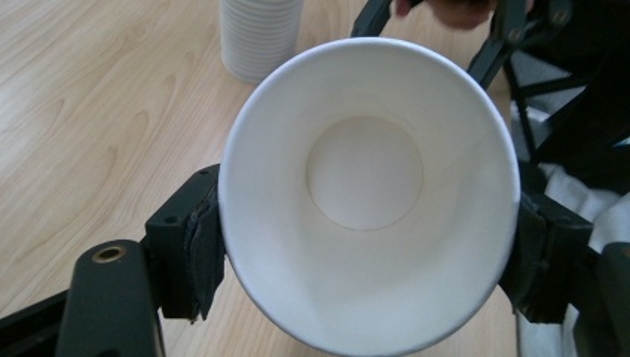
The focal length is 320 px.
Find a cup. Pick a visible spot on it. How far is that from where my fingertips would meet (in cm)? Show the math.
Where the fingertips would meet: at (343, 184), depth ≈ 11.2 cm
Cup: at (259, 21), depth ≈ 26.5 cm
Ahead = object depth − fingertip depth = 26.5 − 11.2 = 15.3 cm
Right of the fingertips ≈ -5.6 cm
Down from the fingertips ≈ -13.1 cm
Total distance = √(ahead² + right² + down²) = √(15.3² + (-5.6)² + (-13.1)²) = 20.9 cm
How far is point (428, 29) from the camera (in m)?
0.427
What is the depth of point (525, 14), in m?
0.174
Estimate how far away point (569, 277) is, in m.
0.070
